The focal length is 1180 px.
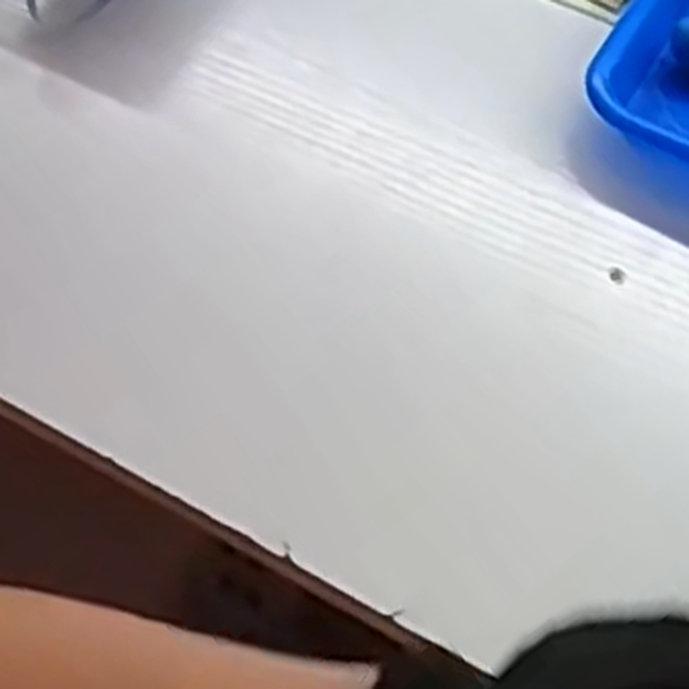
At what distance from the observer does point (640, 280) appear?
477mm

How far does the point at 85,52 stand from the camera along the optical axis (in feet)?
1.783

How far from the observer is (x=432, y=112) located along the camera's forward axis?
52.8cm

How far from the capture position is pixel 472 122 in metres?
0.523

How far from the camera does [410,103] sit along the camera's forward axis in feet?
1.737

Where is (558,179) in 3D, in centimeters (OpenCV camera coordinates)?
(9.5, -7.4, 51.5)

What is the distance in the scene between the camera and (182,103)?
530 millimetres

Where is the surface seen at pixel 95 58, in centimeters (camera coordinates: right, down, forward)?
(-11.8, -13.6, 54.7)

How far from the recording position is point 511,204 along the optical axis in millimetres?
498

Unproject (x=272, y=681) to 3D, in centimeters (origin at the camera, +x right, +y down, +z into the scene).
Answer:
(-1.6, 7.6, 28.3)

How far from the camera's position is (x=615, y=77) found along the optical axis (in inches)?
20.10

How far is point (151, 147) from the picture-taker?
21.43 inches
